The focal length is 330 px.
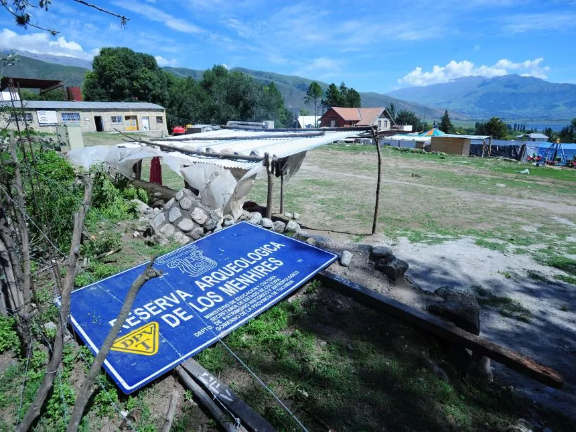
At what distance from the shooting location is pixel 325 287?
16.9 ft

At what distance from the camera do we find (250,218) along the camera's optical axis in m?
8.13

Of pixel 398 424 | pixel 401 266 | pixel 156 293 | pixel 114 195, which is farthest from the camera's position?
pixel 114 195

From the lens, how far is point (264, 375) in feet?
11.6

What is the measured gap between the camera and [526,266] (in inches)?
283

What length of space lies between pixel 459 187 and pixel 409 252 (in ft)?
31.6

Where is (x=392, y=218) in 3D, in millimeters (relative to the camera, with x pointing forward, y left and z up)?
(10317, -3289, -84)

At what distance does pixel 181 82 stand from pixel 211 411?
198ft

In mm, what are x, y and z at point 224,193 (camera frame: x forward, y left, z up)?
(7899, 1538, 536)

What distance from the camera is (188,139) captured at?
11.3 metres

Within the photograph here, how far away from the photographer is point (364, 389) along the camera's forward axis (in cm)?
343

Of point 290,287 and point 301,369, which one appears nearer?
point 301,369

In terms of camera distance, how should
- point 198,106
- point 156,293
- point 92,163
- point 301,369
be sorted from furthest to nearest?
point 198,106
point 92,163
point 156,293
point 301,369

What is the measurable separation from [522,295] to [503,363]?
3.14 m

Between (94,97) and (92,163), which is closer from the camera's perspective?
(92,163)

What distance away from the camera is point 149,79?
44.3 m

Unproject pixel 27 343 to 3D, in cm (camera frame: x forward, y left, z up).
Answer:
(346, 279, -136)

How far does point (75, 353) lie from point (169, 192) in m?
5.74

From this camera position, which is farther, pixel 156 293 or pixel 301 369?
pixel 156 293

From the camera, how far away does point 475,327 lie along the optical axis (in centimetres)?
416

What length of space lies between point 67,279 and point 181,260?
3340mm

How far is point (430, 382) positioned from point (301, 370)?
141 cm

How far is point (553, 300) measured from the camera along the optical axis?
5874mm
